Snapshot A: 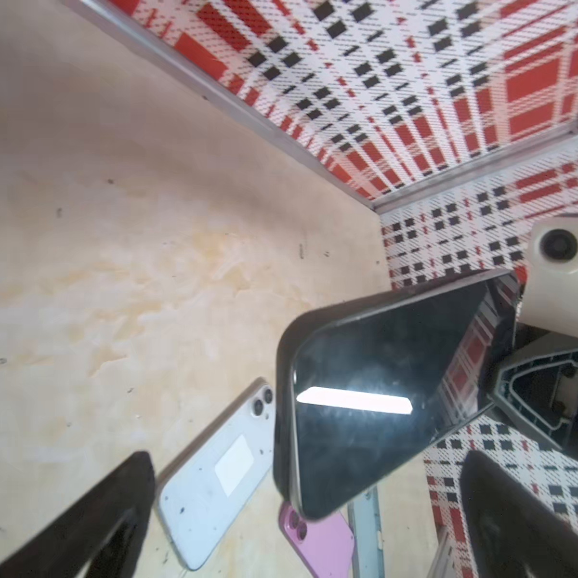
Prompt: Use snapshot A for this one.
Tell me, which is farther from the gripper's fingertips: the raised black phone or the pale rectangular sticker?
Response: pale rectangular sticker

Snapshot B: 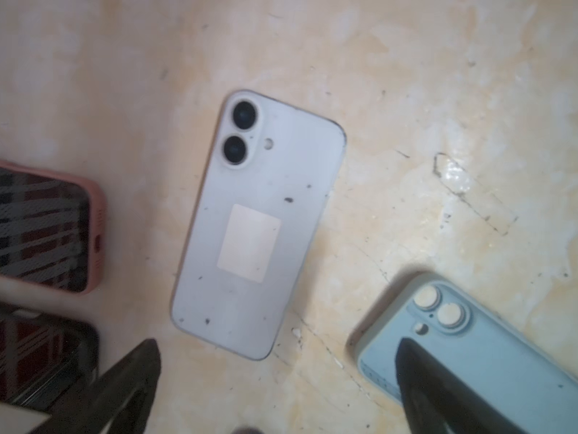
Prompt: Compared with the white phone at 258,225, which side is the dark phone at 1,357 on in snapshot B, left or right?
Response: left

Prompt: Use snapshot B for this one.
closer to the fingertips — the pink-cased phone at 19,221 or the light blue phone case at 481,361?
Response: light blue phone case

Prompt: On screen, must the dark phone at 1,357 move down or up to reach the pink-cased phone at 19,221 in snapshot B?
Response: up

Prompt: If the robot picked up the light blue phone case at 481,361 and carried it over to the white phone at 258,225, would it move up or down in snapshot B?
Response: up

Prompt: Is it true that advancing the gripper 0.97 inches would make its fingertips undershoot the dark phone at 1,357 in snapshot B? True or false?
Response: True.

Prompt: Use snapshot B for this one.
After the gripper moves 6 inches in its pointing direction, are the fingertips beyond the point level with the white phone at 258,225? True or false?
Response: True.

